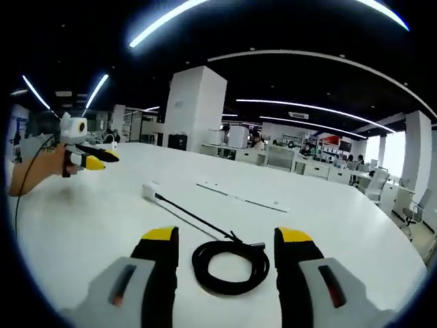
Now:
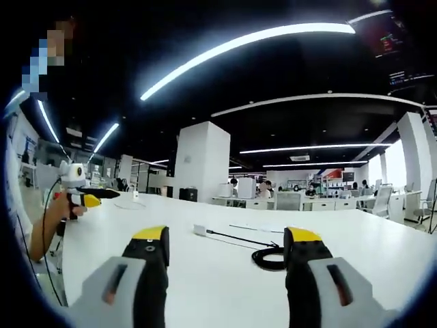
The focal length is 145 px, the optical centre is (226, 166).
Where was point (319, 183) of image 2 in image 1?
[315, 144]
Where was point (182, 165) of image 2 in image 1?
[173, 110]
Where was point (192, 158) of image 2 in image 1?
[183, 103]
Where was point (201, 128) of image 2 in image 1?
[196, 73]
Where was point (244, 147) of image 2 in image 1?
[241, 95]
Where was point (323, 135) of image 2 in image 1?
[326, 98]
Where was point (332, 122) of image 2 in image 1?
[338, 87]
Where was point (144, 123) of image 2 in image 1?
[135, 70]
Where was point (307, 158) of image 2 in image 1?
[306, 116]
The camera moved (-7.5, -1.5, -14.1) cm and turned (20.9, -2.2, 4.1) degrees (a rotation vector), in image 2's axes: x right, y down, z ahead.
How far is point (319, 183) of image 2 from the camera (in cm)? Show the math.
In image 1: (315, 144)
Lens distortion: too large to triangulate
Depth by eye ≈ 477.5 cm
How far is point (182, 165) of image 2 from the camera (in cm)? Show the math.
In image 1: (173, 110)
Lens distortion: too large to triangulate
Depth by eye ≈ 349.1 cm
